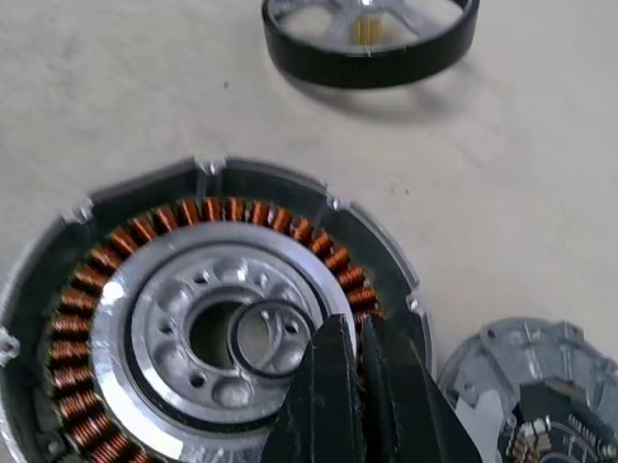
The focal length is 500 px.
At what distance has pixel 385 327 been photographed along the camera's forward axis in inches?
3.32

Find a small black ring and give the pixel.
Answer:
[267,338]

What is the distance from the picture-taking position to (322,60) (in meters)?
0.145

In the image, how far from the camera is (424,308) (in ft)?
0.331

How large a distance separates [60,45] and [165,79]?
34 mm

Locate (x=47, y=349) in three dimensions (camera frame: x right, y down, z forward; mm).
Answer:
(-49, 22, 91)

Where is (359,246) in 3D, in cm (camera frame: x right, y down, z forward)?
(1.2, 0.4, 11.5)

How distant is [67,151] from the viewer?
13.1cm

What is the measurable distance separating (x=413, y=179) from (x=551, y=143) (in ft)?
0.195

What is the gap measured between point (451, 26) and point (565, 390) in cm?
10.1

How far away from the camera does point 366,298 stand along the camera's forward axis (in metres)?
0.107

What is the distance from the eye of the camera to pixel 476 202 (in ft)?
0.489

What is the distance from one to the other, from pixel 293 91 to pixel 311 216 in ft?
0.203

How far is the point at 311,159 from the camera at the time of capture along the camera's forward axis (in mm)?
147

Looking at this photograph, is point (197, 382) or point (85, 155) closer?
point (197, 382)

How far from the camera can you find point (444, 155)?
15.9 centimetres

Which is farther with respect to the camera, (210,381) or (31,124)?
(31,124)

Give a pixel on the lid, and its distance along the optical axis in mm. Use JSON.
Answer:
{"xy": [560, 459], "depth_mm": 95}
